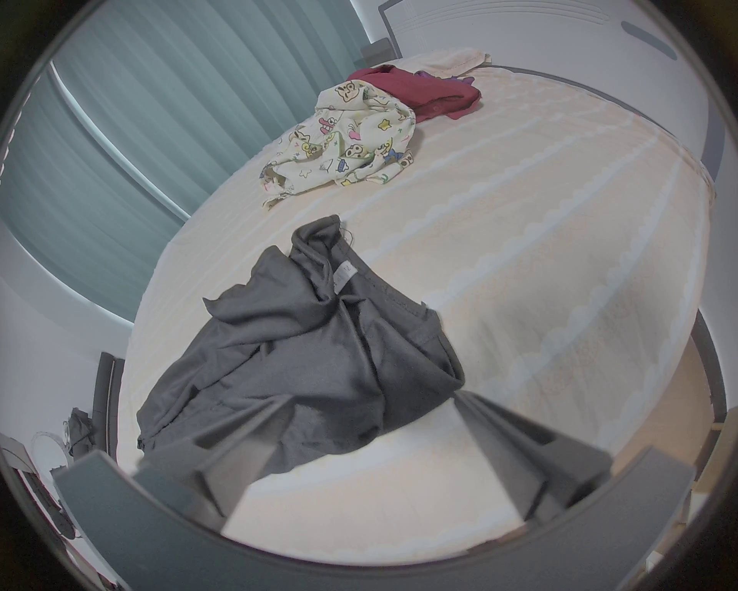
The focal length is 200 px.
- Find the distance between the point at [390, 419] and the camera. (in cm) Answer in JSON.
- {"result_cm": 11.6}
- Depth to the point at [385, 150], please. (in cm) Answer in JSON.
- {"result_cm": 22.8}
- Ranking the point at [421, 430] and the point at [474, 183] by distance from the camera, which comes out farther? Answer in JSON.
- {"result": "point at [474, 183]"}
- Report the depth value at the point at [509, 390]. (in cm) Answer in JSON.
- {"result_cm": 10.3}
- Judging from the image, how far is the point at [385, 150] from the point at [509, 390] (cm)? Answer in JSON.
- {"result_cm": 28.9}
